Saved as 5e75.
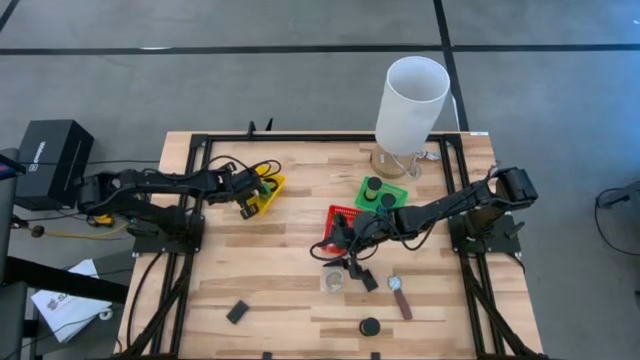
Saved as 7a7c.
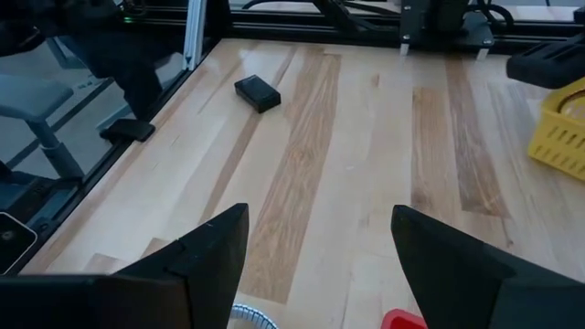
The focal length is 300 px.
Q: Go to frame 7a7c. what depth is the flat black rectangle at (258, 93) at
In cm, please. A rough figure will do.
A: The camera is 38 cm from the flat black rectangle at (258, 93).
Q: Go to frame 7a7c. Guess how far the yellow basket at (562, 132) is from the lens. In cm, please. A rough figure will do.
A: I'd say 25 cm.
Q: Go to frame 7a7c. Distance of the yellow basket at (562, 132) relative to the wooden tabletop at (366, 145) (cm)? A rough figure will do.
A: Around 17 cm, point to point.
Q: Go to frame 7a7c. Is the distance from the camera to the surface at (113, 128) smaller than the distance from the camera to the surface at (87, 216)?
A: no
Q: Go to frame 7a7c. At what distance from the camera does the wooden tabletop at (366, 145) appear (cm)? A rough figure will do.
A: Its depth is about 32 cm.
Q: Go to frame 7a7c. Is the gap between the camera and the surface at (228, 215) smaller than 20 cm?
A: yes
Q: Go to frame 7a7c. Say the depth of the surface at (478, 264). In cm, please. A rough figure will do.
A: Around 6 cm.
